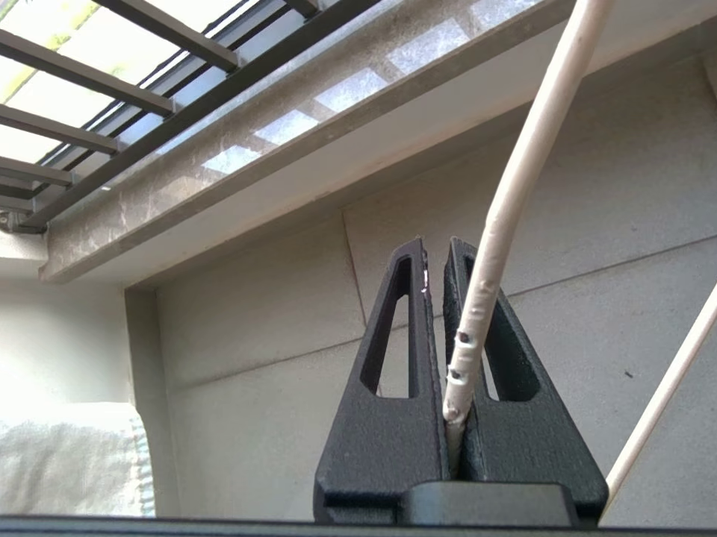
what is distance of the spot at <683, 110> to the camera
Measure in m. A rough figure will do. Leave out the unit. 0.62
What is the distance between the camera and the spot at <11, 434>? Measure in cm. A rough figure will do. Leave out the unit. 47
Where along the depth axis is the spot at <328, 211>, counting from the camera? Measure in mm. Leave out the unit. 932
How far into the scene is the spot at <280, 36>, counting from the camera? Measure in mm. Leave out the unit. 581
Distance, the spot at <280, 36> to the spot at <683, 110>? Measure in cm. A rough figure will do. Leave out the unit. 53
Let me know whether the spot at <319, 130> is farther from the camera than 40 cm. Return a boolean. true
